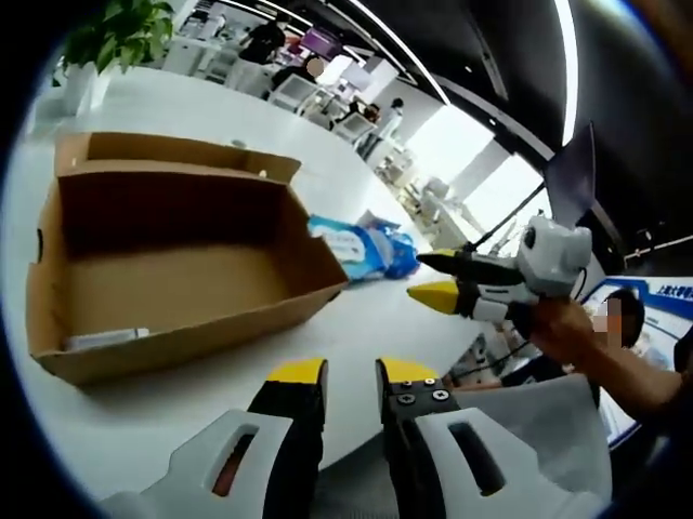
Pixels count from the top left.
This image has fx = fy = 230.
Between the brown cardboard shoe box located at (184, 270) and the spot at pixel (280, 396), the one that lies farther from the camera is the brown cardboard shoe box located at (184, 270).
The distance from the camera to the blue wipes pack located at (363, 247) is 419 millimeters.
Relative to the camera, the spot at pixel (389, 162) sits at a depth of 4242 millimeters.
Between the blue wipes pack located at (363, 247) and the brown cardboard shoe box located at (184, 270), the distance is 300 millimeters.
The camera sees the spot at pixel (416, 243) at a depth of 745 millimeters.
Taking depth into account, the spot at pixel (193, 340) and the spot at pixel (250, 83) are 2925 millimeters apart.
